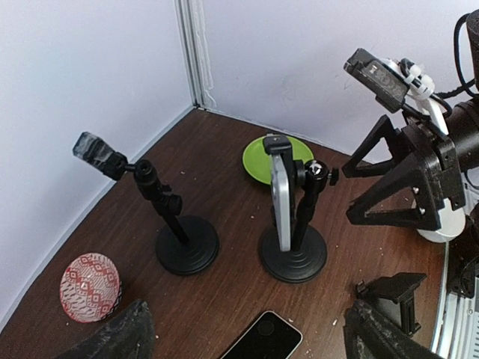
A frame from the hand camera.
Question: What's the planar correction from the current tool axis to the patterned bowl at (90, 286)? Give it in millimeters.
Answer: 274 millimeters to the left, 219 millimeters down

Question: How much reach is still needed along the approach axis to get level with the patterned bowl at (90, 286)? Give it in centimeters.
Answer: 19 centimeters

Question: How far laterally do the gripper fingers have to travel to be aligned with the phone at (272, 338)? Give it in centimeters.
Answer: 3 centimeters to the right

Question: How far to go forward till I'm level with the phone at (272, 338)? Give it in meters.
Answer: 0.14 meters

